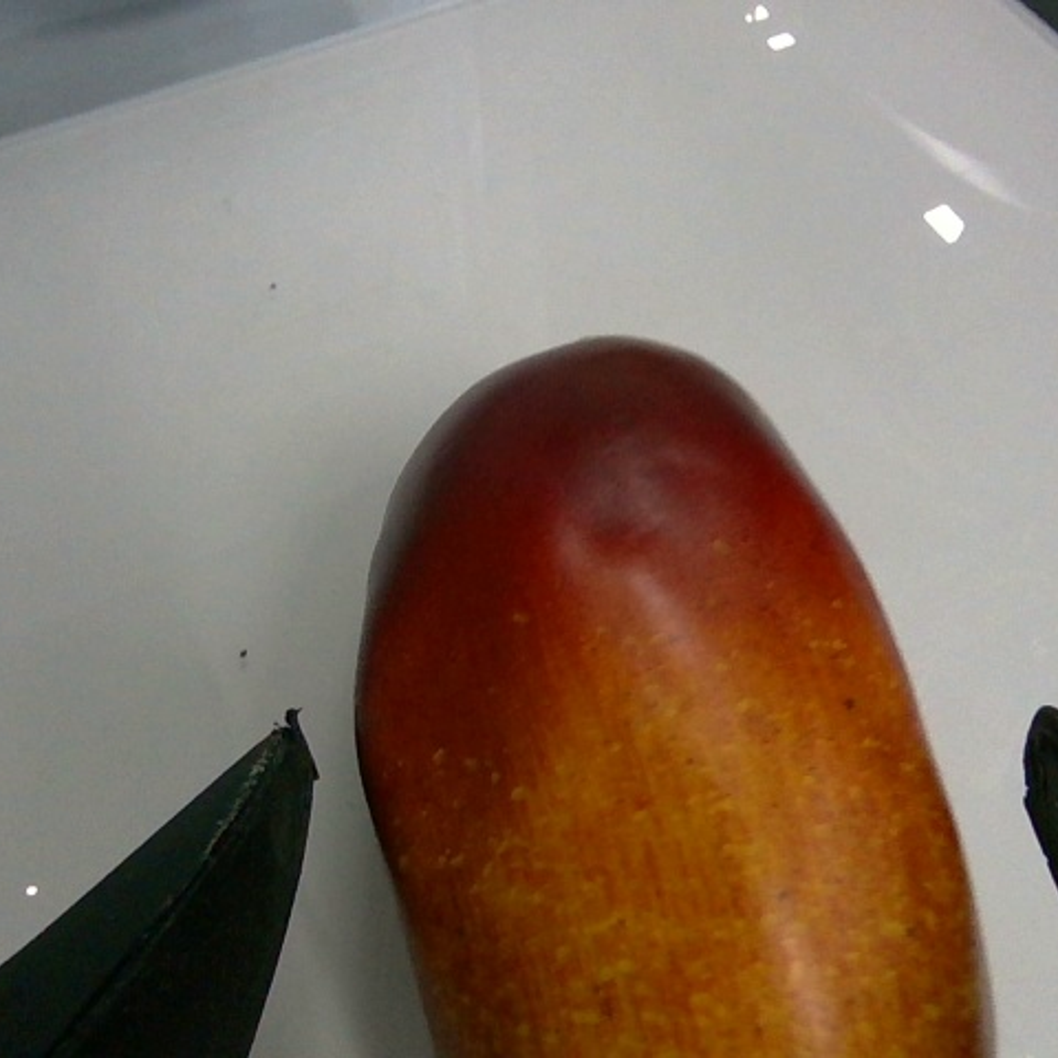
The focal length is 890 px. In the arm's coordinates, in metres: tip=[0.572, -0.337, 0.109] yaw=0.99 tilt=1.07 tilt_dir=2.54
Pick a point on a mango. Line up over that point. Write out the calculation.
Mango: pixel (653, 752)
Going straight down, the gripper lands at: (662, 749)
Error right in the picture ~ -0.003 m
Error up in the picture ~ -0.008 m
Picture right, in the arm's axes = (cos(yaw), sin(yaw)) = (cos(0.99), sin(0.99)) = (0.549, 0.836)
Picture up, in the arm's axes = (-sin(yaw), cos(yaw)) = (-0.836, 0.549)
Move = error right * picture right + error up * picture up = -0.003 * (0.549, 0.836) + (-0.008) * (-0.836, 0.549) = (0.005, -0.007) m
Target = tip + move = (0.572, -0.337) + (0.005, -0.007) = (0.577, -0.344) m
Length of the move = sqrt(0.005**2 + (-0.007)**2) = 0.009 m
Lined up before the move (within 0.02 m)? 0.009 < 0.02, so yes
